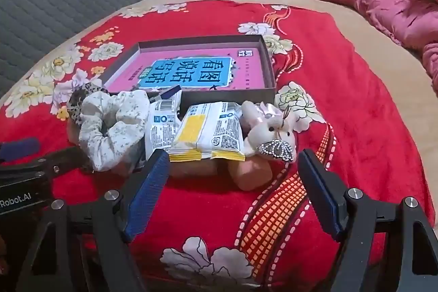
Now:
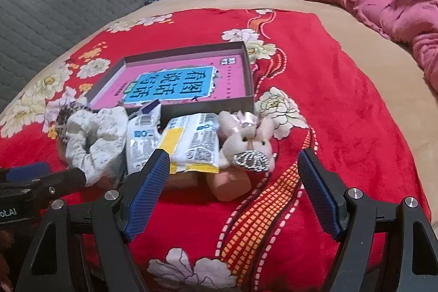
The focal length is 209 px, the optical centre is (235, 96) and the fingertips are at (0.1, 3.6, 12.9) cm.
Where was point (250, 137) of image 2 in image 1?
[277, 127]
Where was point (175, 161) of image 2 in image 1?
[200, 147]
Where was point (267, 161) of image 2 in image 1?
[292, 152]
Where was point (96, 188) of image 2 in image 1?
[111, 174]
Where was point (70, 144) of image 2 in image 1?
[84, 126]
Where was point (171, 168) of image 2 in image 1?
[195, 155]
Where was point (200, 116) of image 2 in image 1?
[221, 104]
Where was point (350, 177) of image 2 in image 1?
[363, 172]
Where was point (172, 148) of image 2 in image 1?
[196, 135]
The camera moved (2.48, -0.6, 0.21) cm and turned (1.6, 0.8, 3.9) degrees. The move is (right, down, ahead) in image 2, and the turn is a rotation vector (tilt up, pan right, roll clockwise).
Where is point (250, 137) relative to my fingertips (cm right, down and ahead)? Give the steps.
Same point in image 1: (277, 127)
Lens distortion: small
Corrected for the turn = (277, 127) rotated by (-1.6, -0.8, -3.9) degrees = (276, 130)
Shift in x = 276 - 250 = 26 px
Pixels from centre = 276 - 235 = 41 px
Depth = (focal length × move right - pixels from centre × move ahead) / shift = (209 × 2.48 - 41 × 0.21) / 26 = (518.32 - 8.61) / 26 = 509.71 / 26 = 19.6 cm
Right of the camera = (x - centre x) × depth / focal length = (250 - 235) × 19.6 / 209 = 1.4 cm
Down from the camera = (y - centre y) × depth / focal length = (137 - 96) × 19.6 / 209 = 3.8 cm
From the fingertips = (right, down, depth) - fingertips = (1.4, 3.8, 19.6) - (0.1, 3.6, 12.9) = (1.3, 0.2, 6.7) cm
Between the fingers? no
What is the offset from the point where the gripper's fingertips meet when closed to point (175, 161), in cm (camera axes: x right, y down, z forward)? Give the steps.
Same point in image 1: (200, 147)
Lens distortion: too large to triangulate
Depth ≈ 18.4 cm
Right of the camera ≈ -5.6 cm
Down from the camera ≈ 6.0 cm
From the fingertips = (right, down, depth) - fingertips = (-5.6, 6.0, 18.4) - (0.1, 3.6, 12.9) = (-5.7, 2.4, 5.5) cm
Between the fingers? no
